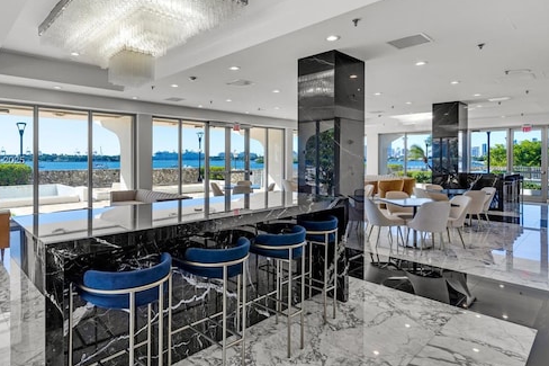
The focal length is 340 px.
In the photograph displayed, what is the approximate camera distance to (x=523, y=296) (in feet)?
13.5

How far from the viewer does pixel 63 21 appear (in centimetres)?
334

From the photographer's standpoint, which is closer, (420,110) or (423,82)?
(423,82)

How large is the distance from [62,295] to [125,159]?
23.1 feet

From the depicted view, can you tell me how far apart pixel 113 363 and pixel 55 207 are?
6237 millimetres

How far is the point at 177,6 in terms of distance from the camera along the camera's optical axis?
10.1ft

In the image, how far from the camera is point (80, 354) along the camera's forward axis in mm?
2151

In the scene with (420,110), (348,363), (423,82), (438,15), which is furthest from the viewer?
(420,110)

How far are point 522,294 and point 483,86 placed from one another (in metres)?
4.21

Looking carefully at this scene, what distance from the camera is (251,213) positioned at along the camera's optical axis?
2.79 metres

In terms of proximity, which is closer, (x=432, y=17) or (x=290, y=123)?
(x=432, y=17)

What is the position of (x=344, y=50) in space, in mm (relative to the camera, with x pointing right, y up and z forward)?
(864, 1675, 4280)

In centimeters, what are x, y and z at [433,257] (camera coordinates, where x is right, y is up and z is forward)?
(241, -112, 561)

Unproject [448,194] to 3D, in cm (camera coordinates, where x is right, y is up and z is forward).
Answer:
(386, -22, 813)

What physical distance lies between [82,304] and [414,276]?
401 centimetres

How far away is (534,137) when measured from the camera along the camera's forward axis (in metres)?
12.5

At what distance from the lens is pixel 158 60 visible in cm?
561

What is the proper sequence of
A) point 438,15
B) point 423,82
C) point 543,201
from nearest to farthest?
point 438,15, point 423,82, point 543,201

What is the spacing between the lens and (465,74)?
5.85m

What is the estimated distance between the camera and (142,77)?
13.6ft

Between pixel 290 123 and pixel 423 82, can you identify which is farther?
pixel 290 123

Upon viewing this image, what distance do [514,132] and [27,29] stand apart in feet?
47.5

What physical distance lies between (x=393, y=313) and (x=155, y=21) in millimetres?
3797
